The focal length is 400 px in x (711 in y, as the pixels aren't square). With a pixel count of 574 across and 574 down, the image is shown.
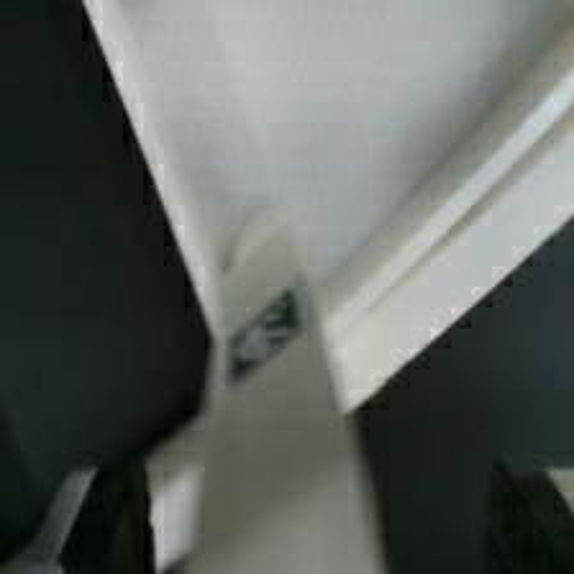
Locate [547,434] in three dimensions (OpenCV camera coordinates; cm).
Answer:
(14.7, 4.9, 23.3)

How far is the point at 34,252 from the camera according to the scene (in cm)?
18.3

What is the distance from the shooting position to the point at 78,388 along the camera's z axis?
19.7 cm

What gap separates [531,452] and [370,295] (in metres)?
0.130

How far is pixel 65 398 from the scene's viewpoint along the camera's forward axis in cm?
19.7

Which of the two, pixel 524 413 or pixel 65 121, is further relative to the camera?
pixel 524 413

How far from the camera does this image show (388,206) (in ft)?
0.646

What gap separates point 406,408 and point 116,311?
0.494 feet

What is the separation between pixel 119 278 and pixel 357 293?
11.0 cm

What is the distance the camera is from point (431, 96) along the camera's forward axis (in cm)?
19.0

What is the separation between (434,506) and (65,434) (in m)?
0.198

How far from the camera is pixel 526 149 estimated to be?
6.75 inches

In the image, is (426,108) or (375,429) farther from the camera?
(375,429)

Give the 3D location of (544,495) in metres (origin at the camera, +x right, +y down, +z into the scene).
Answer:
(0.046, 0.022, 0.074)

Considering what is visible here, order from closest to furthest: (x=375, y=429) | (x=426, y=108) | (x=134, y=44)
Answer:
(x=134, y=44) < (x=426, y=108) < (x=375, y=429)

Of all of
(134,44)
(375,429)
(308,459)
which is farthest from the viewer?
(375,429)

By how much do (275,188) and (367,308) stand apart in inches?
2.08

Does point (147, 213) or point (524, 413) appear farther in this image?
point (524, 413)

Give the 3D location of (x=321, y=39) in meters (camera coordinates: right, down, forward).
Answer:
(0.014, -0.061, 0.180)

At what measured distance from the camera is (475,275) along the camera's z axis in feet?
0.584

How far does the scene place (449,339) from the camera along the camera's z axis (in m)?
0.215

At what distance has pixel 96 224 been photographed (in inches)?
7.24
